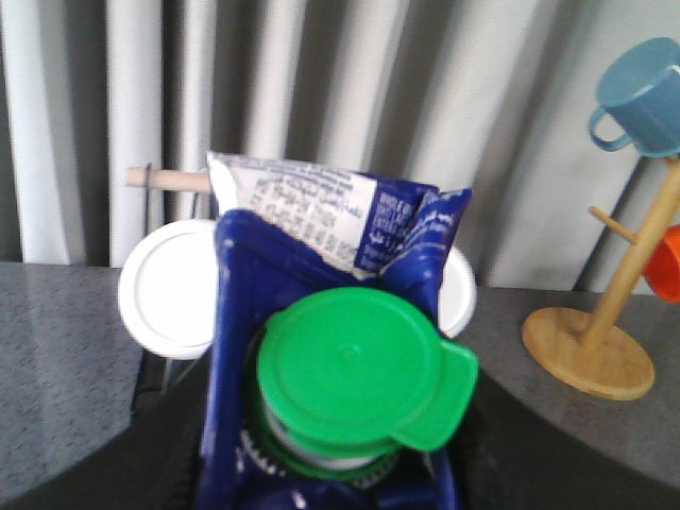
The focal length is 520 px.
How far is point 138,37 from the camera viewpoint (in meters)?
0.438

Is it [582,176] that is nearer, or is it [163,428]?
[163,428]

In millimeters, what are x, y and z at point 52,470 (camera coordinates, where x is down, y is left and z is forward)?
(159, 192, 349)

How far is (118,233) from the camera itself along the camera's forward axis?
0.538 metres

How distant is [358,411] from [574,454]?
29 mm

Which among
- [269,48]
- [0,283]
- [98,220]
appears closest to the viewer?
[269,48]

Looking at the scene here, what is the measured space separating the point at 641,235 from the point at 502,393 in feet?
1.511

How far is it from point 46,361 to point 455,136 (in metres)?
0.419

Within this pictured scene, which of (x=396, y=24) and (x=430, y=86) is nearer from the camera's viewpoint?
(x=396, y=24)

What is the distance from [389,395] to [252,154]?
468mm

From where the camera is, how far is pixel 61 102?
47.0 centimetres

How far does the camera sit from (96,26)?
467 mm

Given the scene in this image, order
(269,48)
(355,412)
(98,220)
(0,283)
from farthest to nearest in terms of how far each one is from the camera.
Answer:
(98,220) > (0,283) > (269,48) > (355,412)

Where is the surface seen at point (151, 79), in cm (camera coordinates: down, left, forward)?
(-13.4, 16.6, 46.0)

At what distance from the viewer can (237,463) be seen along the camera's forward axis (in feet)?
0.263

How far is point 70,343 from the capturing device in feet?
1.473

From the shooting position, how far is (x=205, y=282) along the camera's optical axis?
322mm

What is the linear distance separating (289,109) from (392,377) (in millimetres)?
451

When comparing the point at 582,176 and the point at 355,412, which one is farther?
the point at 582,176

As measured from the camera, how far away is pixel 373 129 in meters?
0.524

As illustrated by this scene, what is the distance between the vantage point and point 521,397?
1.575 ft

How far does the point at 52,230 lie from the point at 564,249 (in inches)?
22.19

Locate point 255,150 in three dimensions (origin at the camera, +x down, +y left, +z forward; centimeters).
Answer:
(-8.1, 8.5, 51.8)
